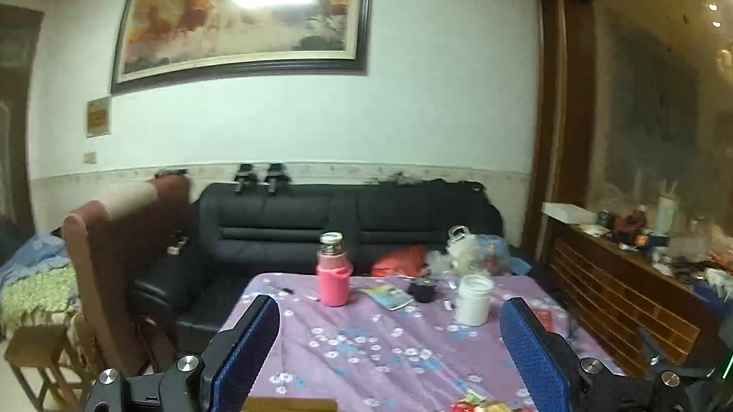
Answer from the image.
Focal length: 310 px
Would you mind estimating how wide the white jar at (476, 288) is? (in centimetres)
Around 8.3 cm.

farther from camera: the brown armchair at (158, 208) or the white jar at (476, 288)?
The brown armchair.

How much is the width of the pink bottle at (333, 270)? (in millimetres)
Around 90 mm.

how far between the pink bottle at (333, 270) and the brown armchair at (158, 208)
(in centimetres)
Around 131.5 cm.

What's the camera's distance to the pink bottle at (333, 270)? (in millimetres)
Around 746 mm.

